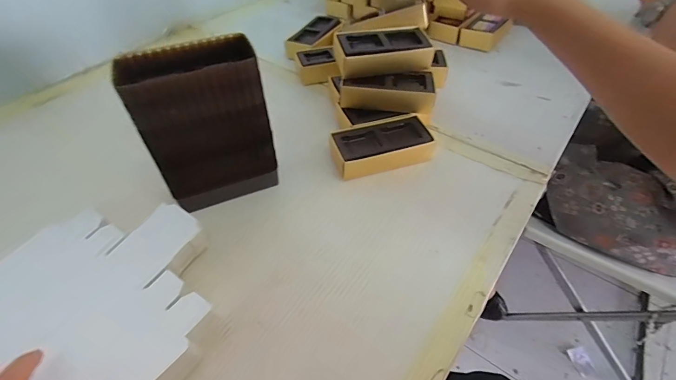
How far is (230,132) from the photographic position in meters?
0.339

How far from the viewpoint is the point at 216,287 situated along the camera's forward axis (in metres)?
0.329

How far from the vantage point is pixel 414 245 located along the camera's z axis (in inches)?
14.02

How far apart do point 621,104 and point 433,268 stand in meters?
0.217

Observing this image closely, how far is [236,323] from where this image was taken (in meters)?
0.307

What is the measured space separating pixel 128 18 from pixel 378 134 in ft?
2.185

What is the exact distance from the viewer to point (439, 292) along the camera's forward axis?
32.4 cm

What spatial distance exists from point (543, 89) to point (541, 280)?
0.823 m

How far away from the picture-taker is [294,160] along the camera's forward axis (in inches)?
17.22

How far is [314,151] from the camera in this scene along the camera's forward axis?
44.6 cm

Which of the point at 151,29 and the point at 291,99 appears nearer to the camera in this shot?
the point at 291,99

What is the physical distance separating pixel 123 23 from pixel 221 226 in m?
0.646

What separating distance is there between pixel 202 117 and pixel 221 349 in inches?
7.80

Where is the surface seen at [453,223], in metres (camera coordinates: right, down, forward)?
(0.121, 0.035, 0.372)

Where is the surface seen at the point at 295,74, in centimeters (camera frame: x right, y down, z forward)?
(-6.9, -18.7, 57.4)

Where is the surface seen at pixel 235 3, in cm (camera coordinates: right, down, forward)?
(-23.8, -43.5, 82.7)

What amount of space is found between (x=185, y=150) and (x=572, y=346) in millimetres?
1124

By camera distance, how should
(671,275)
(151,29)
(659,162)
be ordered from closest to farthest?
(659,162) → (671,275) → (151,29)

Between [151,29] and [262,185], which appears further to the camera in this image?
[151,29]

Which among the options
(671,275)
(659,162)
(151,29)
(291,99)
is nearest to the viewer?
(659,162)

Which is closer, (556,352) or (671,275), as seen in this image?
(671,275)

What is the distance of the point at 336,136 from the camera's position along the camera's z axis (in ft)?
1.401

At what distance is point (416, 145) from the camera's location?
40.7 centimetres
